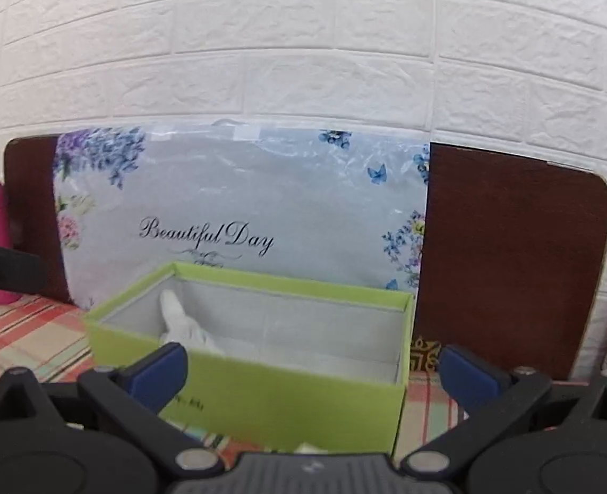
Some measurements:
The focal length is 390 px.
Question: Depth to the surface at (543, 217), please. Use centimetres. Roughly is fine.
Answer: around 35 cm

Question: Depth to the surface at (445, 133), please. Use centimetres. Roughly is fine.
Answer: around 37 cm

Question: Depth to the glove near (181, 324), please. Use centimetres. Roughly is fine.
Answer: around 41 cm

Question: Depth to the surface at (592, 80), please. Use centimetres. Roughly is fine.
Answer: around 31 cm

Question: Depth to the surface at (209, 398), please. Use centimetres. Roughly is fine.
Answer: around 29 cm

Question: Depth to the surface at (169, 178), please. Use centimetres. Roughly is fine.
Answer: around 43 cm

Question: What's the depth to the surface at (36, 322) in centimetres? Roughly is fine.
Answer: around 46 cm

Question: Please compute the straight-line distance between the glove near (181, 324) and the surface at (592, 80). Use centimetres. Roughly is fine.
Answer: around 53 cm

